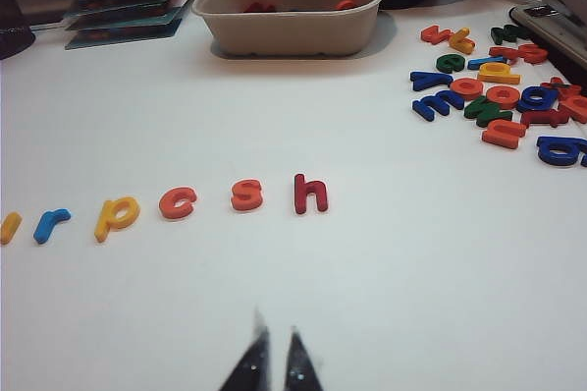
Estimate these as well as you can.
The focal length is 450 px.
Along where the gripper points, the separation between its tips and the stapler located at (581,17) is 31 cm.
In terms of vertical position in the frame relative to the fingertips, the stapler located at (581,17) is further up.
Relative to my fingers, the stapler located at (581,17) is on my right.
